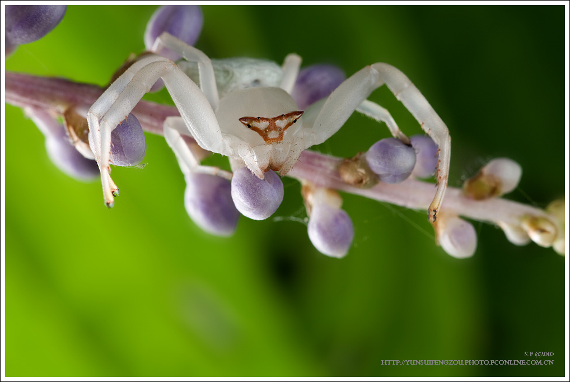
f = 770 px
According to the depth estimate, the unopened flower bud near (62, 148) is 4 centimetres from the camera.
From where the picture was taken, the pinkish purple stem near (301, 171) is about 4 centimetres away.
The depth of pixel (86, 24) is 5 centimetres.
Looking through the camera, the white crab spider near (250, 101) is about 4 centimetres away.
